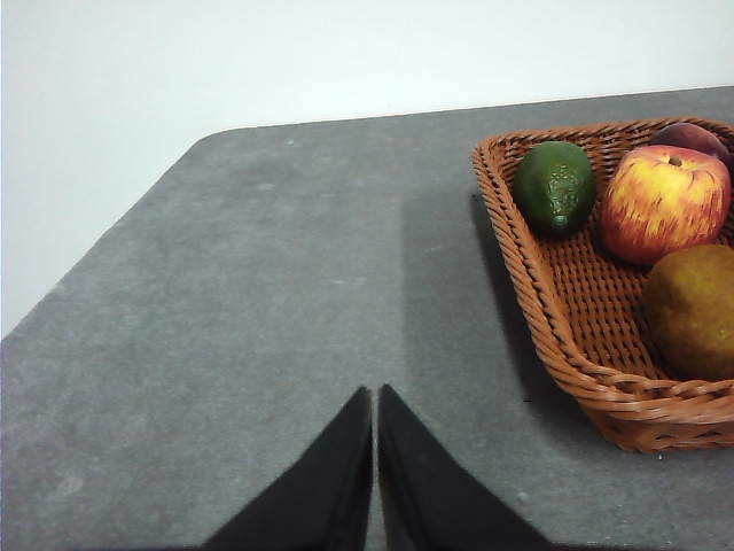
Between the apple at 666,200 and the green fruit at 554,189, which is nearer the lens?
Pretty sure it's the apple.

